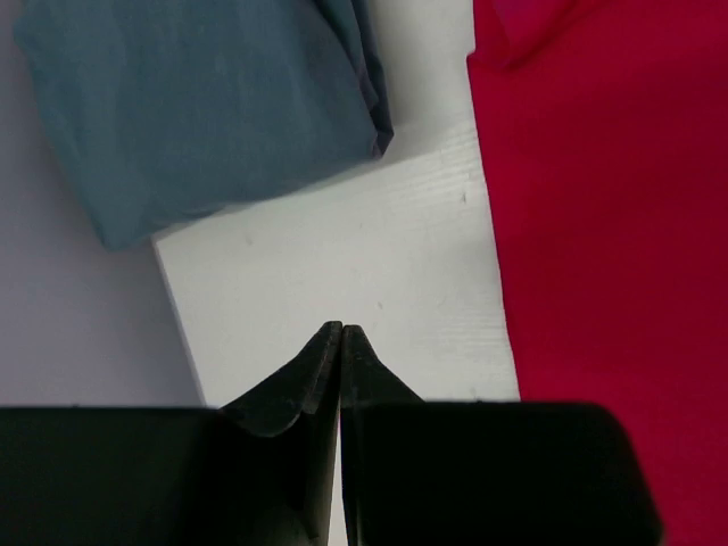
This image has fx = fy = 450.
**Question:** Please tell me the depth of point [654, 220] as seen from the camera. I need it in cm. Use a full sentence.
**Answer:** Point [654, 220] sits 21.4 centimeters from the camera.

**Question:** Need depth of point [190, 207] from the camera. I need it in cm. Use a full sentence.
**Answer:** Seen from the camera, point [190, 207] lies at a depth of 27.1 centimeters.

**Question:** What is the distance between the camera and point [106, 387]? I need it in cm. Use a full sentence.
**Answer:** Point [106, 387] has a depth from the camera of 38.6 centimeters.

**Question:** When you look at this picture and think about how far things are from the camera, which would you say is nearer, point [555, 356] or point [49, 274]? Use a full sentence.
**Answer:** Between point [555, 356] and point [49, 274], the lens is nearest to point [555, 356].

